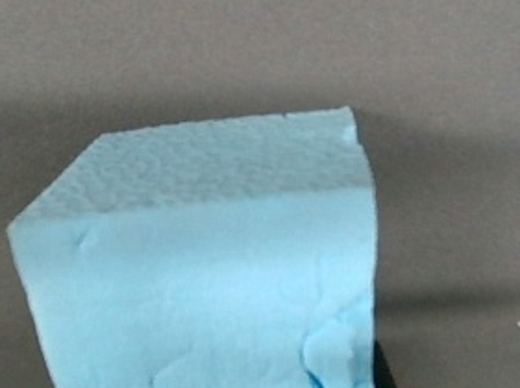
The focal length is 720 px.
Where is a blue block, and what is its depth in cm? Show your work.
Position in the image: (197, 259)
Edges: (43, 347), (372, 315)
Apparent size = √((372 - 43)² + (347 - 315)²) = 331 px
Actual size ≈ 5.3 cm
Depth = focal length × actual size / apparent size = 720 × 5.3 / 331 = 11.5 cm
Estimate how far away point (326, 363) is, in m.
0.11
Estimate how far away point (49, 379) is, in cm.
18.5
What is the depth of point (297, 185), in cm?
11.3
